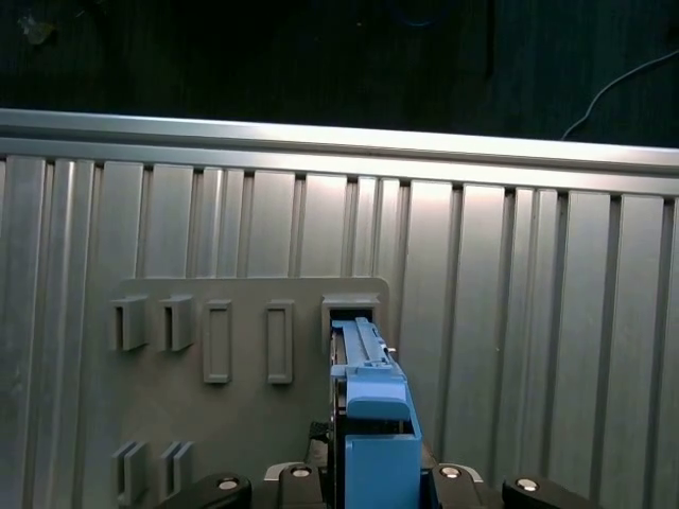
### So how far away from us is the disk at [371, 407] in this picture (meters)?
0.111 m

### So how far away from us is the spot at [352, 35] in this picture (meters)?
1.142 m

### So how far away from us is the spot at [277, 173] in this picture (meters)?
0.320 m

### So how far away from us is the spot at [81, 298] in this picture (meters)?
0.324 m

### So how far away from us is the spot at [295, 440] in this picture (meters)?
0.313 m

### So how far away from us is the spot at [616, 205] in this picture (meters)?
0.316 m

